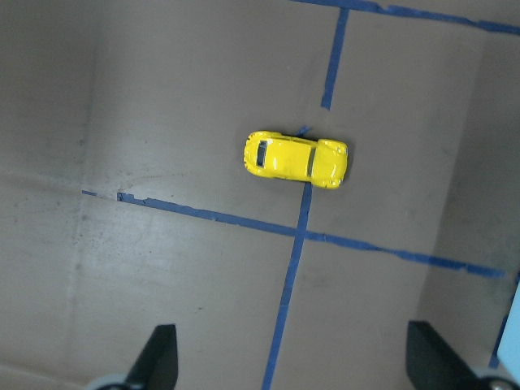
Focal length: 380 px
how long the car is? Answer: 10.6 cm
